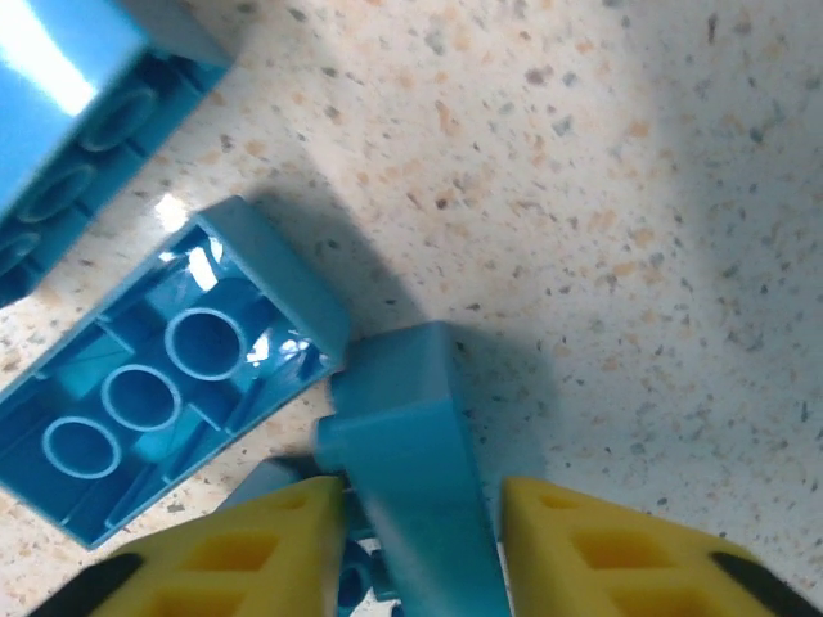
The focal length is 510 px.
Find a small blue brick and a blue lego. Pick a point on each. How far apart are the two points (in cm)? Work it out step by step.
Small blue brick: at (395, 436), depth ≈ 7.7 cm
Blue lego: at (238, 324), depth ≈ 8.0 cm
Offset in the image plane ≈ 3.0 cm
Depth offset = 8.0 - 7.7 = 0.3 cm
Distance = √(offset in the image plane² + depth offset²) = √(3.0² + 0.3²) = 3.0 cm
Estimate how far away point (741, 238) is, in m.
0.099
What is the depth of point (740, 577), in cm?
5.7
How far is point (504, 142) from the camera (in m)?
0.091
